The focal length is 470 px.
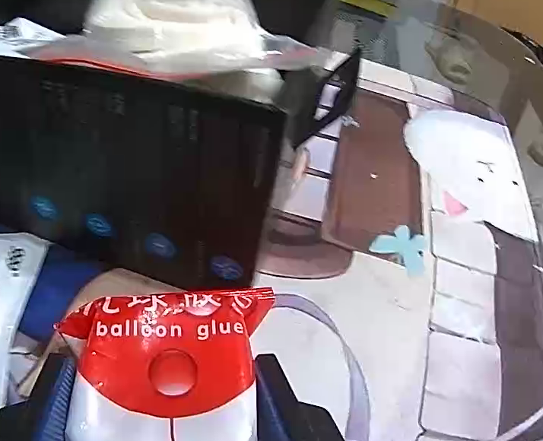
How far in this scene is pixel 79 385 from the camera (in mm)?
97

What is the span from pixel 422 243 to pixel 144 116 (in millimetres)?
128

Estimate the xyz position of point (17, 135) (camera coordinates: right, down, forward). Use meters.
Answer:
(-0.074, -0.027, 0.123)

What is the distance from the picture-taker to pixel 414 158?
233 mm

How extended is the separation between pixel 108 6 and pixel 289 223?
0.103 metres

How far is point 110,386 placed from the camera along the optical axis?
98 millimetres

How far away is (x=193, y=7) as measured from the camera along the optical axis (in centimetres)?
12.9

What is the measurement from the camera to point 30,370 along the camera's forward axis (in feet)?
0.389

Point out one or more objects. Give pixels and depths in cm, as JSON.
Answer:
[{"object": "worktop", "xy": [482, 274], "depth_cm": 18.2}, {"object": "red packet", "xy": [166, 396], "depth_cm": 9.9}]

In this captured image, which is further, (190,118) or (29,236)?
(29,236)

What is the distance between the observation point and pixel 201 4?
131mm

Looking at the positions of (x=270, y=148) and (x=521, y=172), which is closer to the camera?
(x=270, y=148)

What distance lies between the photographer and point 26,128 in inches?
4.72

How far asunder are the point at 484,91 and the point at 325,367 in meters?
0.295

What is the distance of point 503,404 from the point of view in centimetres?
14.1

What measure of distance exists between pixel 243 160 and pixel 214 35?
40 millimetres

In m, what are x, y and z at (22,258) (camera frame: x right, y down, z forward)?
(-0.085, 0.013, 0.144)

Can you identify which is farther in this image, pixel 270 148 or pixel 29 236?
pixel 29 236
